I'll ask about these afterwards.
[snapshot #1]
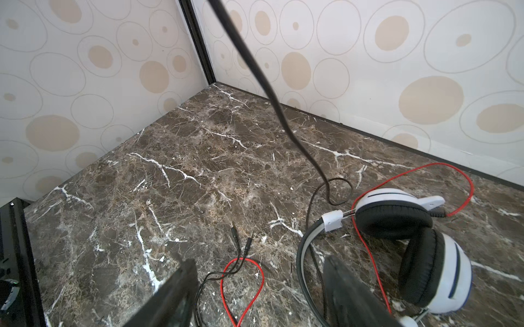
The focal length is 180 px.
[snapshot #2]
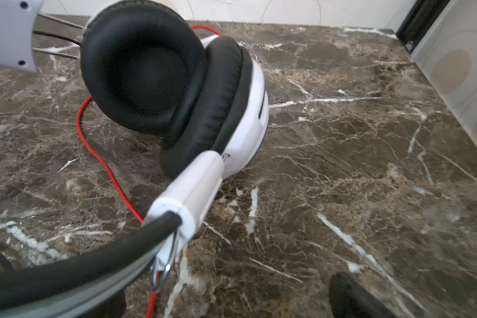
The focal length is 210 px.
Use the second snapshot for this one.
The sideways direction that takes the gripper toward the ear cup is left.
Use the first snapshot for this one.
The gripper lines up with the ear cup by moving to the right.
